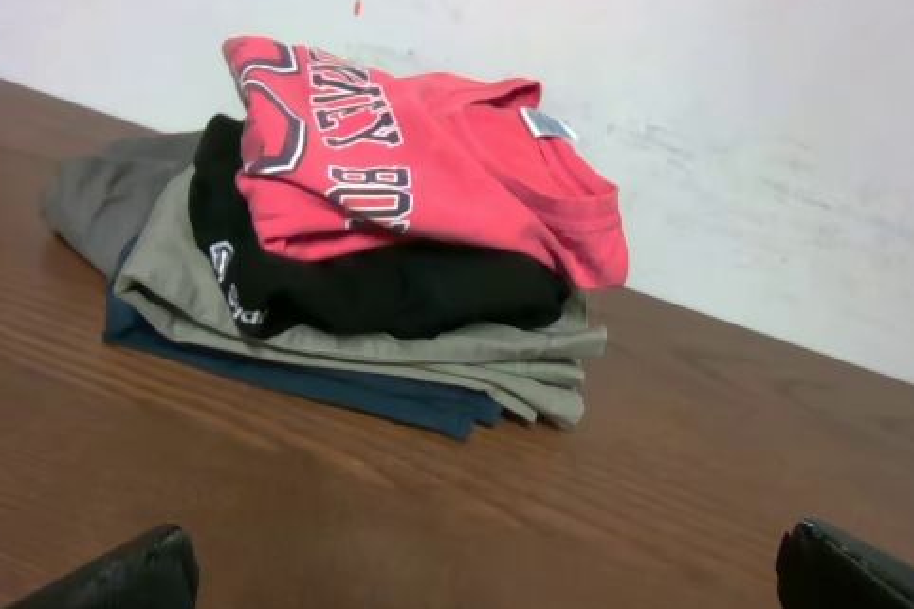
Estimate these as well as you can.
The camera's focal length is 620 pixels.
Q: What's the left-right separation from the fingertips to the red fabric @ [385, 156] in inches? Count right as positive.
A: -2.3
Q: Tool tip moves 20 inches along its heading. Still short of the red fabric @ [385, 156] afterwards? Return a boolean.
A: False
Q: How much space is there between your fingertips and the black garment @ [416, 289] in inches?
A: 10.1
